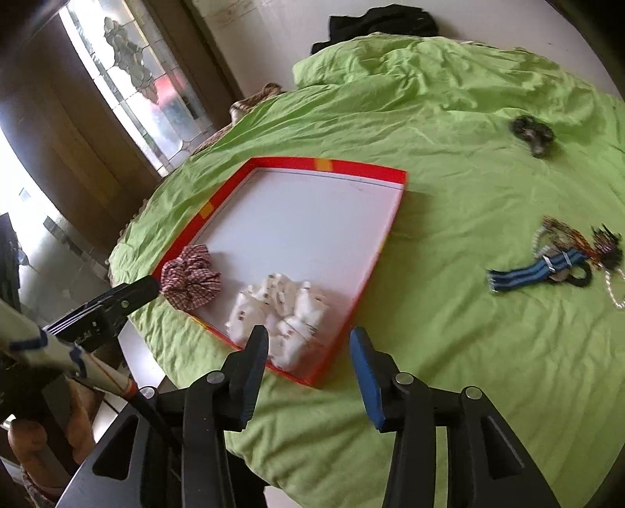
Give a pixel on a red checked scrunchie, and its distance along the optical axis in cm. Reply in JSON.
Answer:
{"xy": [191, 278], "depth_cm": 24.5}

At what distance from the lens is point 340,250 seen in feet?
0.825

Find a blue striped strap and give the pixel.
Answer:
[566,258]

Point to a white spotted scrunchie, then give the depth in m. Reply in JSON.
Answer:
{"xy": [279, 313], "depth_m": 0.192}

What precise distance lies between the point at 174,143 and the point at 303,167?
88.4cm

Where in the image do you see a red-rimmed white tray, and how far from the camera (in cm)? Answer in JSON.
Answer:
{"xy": [363, 171], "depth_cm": 30.0}

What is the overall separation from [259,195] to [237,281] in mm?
153

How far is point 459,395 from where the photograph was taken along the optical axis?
2.59 inches

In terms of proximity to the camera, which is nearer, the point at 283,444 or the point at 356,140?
the point at 283,444

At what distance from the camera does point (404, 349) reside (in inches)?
6.96

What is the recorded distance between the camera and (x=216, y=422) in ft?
0.185

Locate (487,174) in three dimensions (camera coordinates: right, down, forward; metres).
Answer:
(0.259, -0.136, 0.254)

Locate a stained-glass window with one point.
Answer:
(129, 78)

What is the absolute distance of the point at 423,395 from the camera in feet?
0.211

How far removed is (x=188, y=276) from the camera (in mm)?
248

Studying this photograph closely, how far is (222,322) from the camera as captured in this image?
23.8 centimetres

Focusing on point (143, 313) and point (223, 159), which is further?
point (223, 159)

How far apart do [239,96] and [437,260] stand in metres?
1.284

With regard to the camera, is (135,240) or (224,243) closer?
(224,243)

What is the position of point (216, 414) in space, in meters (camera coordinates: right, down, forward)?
(-0.028, 0.046, 0.061)

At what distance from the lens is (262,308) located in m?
0.193

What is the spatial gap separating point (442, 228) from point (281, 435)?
26.3 centimetres
